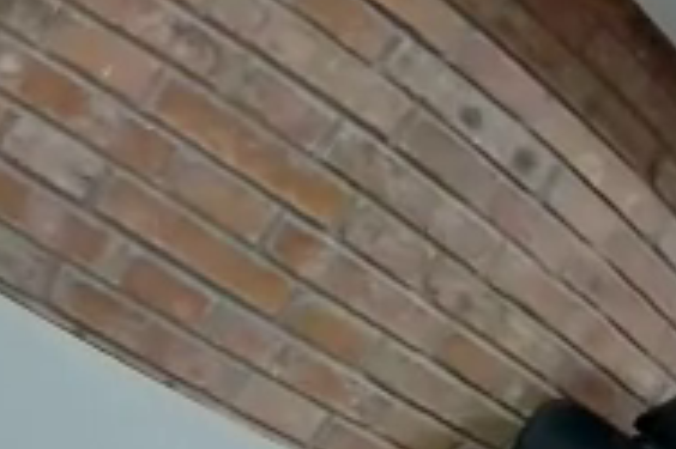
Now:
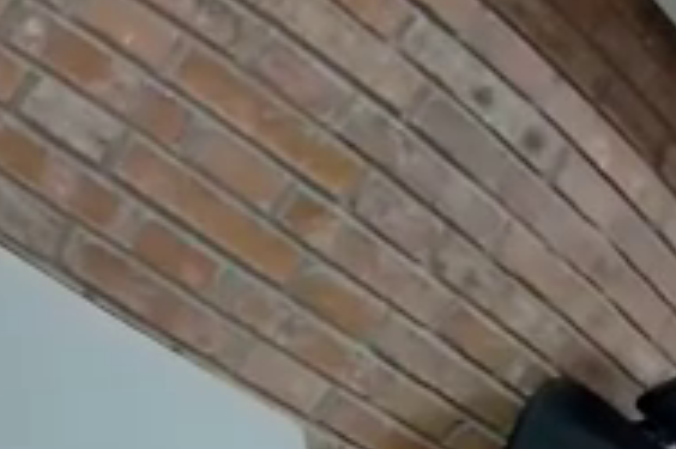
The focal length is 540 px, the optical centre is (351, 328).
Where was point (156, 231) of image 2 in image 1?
[144, 267]
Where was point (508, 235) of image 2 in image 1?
[501, 256]
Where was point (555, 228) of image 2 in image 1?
[548, 247]
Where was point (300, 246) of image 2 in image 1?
[290, 276]
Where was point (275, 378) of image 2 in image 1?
[270, 409]
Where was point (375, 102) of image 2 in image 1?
[361, 127]
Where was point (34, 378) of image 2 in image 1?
[25, 430]
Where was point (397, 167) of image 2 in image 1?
[385, 192]
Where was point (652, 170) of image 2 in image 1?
[646, 184]
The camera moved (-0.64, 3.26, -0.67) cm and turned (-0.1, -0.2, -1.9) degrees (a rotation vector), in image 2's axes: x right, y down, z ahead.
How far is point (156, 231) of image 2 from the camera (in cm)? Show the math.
Match in image 1: (144, 267)
Lens distortion: too large to triangulate
Depth ≈ 58.2 cm
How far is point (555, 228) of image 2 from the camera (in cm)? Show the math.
Match in image 1: (548, 247)
Lens distortion: too large to triangulate
Depth ≈ 66.8 cm
